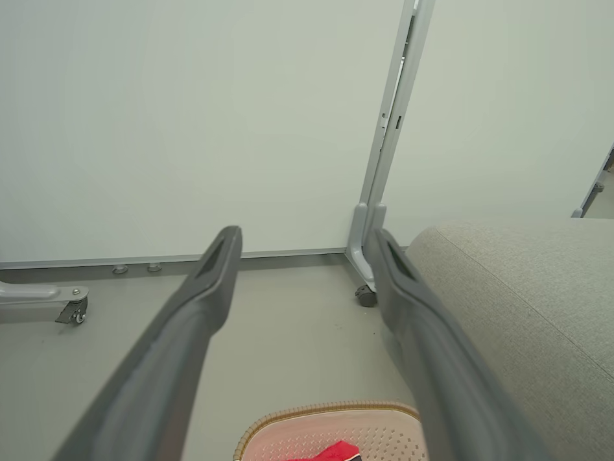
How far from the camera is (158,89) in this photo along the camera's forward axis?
0.646m

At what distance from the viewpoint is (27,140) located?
60.9 cm

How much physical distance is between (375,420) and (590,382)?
0.917ft

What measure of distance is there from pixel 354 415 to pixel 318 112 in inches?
25.53

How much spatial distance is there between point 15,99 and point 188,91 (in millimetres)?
331

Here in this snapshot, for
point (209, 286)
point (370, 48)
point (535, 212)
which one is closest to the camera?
point (209, 286)

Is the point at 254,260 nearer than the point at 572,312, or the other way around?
the point at 572,312

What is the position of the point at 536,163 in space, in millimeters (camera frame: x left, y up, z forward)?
(-790, 231, 1090)

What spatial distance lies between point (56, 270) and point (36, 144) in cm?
37.6

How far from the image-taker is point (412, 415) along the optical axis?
473mm

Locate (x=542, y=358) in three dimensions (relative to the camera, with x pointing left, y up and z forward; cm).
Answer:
(-30.6, -16.7, 41.6)

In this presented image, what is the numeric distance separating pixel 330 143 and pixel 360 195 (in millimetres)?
191

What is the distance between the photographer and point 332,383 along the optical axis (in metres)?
0.671

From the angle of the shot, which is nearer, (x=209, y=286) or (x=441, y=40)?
(x=209, y=286)

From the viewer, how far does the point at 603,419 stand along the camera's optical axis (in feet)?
1.141

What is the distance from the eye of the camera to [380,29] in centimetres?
73.4

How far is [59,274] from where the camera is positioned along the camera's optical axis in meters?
0.816

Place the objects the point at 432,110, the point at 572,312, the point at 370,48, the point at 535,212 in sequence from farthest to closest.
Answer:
the point at 535,212 → the point at 432,110 → the point at 370,48 → the point at 572,312

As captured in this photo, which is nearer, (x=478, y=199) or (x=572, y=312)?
(x=572, y=312)

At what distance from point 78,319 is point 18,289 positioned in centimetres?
13.3

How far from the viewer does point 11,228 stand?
67.7 cm

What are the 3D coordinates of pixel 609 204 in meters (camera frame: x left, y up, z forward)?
(-2.280, 0.192, 2.368)

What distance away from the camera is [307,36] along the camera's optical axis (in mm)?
690
